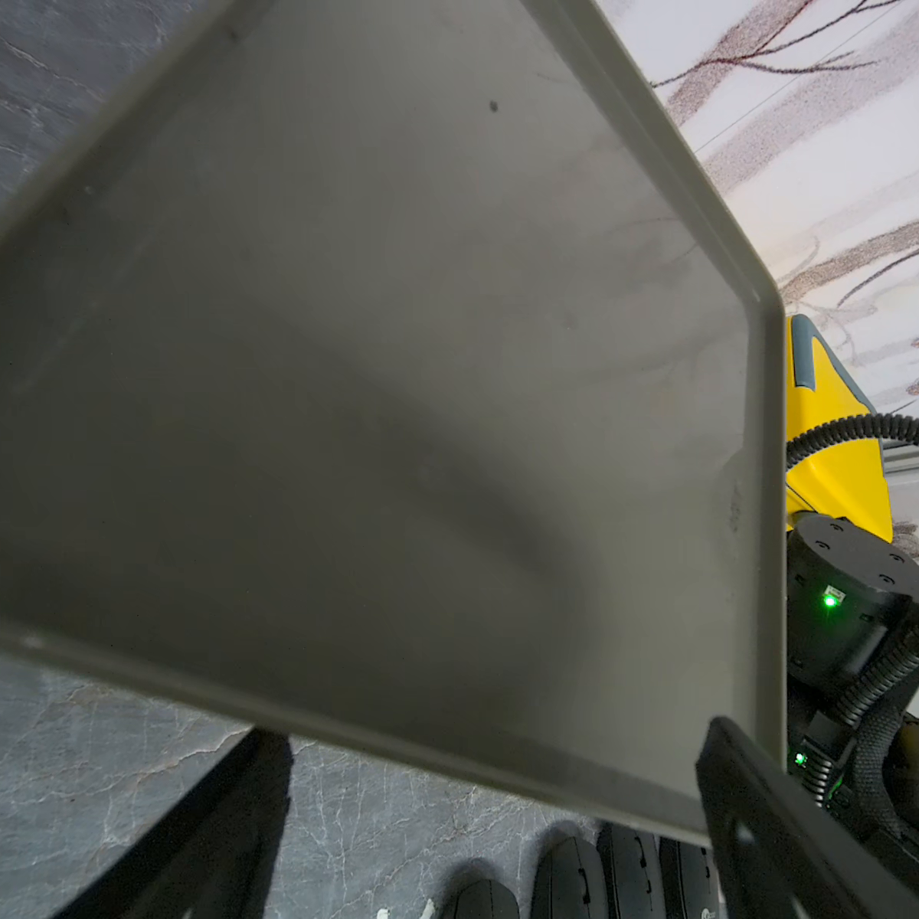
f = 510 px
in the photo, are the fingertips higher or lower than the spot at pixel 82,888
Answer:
Higher
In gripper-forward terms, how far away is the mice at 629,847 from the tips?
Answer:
Around 6.1in
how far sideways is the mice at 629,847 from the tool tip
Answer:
Right: 4.1in
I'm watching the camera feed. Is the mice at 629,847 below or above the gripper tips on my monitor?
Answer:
Below
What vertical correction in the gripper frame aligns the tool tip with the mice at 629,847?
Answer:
Down: 13.0in
